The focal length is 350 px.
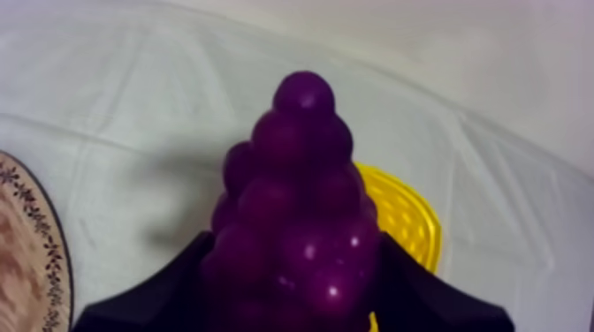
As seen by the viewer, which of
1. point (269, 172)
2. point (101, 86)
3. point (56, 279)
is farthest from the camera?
point (101, 86)

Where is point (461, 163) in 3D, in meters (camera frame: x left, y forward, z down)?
(-0.215, 0.444, -0.005)

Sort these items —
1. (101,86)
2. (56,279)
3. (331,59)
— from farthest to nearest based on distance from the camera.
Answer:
(331,59) → (101,86) → (56,279)

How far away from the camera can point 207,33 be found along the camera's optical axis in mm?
384

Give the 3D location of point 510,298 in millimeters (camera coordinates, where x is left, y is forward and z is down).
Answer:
(-309, 427, 201)

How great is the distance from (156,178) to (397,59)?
1.071ft

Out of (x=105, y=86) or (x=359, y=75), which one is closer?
(x=105, y=86)

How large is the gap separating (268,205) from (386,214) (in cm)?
26.4

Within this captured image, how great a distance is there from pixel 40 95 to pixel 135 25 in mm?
148

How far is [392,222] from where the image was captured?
345 millimetres

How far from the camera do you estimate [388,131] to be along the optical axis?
0.421m

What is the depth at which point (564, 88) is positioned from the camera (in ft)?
1.256

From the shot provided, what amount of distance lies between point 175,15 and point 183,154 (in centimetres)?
18.2

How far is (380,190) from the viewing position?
32.0 centimetres

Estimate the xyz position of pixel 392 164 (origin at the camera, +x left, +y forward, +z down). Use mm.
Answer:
(-105, 413, -3)

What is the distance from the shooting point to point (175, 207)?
33.6cm

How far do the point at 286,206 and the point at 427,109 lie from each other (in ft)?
1.293

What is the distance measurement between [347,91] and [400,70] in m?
0.085

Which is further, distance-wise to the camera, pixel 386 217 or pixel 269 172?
pixel 386 217

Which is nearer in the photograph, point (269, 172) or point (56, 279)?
point (269, 172)

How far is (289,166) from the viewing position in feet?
0.351

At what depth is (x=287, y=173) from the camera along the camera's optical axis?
107mm

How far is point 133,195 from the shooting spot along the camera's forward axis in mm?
326
